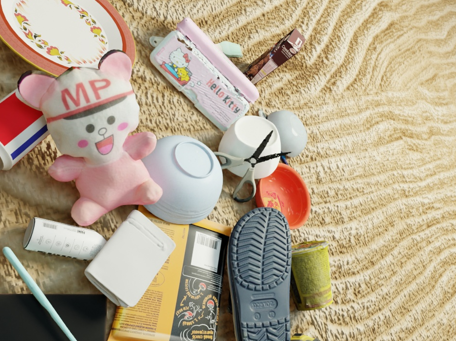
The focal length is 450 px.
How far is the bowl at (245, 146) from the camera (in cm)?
80.7
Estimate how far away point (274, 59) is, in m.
0.89
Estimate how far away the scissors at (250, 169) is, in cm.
76.5
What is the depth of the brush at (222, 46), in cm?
87.8
